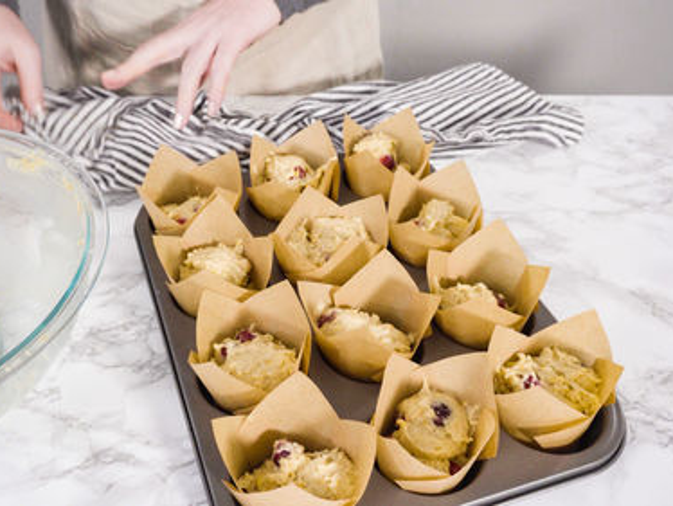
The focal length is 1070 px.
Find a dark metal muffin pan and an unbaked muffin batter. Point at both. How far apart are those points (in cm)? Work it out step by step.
Dark metal muffin pan: pixel (362, 402), depth ≈ 65.9 cm
Unbaked muffin batter: pixel (305, 472), depth ≈ 59.5 cm
Gap across the image ≈ 4.7 cm
Depth gap = 65.9 - 59.5 = 6.4 cm
Total distance = √(gap across the image² + depth gap²) = √(4.7² + 6.4²) = 7.9 cm
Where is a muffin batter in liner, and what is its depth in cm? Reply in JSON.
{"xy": [537, 400], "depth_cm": 60.4}
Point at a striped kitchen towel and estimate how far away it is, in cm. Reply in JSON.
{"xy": [202, 139], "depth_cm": 90.3}
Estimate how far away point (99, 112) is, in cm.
92.7
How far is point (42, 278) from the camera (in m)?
0.711
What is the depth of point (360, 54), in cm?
104.3
